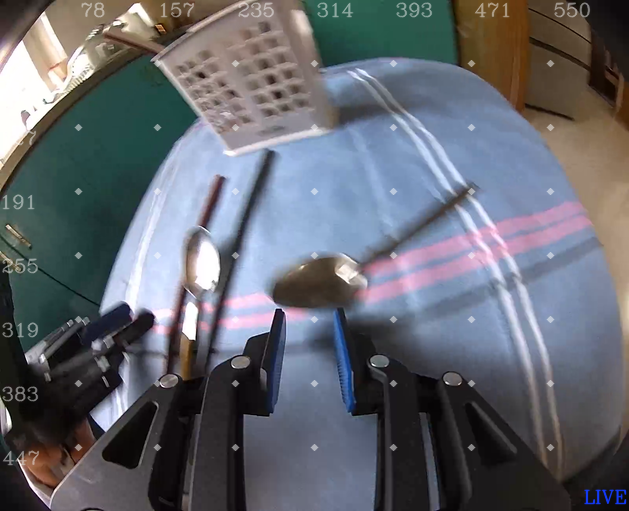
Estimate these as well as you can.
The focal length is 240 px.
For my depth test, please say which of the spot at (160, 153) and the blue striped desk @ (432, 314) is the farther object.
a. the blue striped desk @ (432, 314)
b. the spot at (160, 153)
b
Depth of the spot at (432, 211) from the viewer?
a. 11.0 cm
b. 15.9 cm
b
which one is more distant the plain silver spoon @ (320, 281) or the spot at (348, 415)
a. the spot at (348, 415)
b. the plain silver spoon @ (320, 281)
b
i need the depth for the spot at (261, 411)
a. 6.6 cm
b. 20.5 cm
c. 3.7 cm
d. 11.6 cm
a
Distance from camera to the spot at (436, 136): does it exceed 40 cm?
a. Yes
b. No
b
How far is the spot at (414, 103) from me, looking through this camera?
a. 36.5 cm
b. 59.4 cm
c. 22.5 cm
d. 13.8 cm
c
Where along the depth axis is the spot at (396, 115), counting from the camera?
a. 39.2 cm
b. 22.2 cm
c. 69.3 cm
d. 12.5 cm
b
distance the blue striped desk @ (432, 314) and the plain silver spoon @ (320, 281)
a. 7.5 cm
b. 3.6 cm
a
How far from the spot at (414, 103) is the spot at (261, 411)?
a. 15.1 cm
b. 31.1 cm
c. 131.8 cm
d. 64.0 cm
b
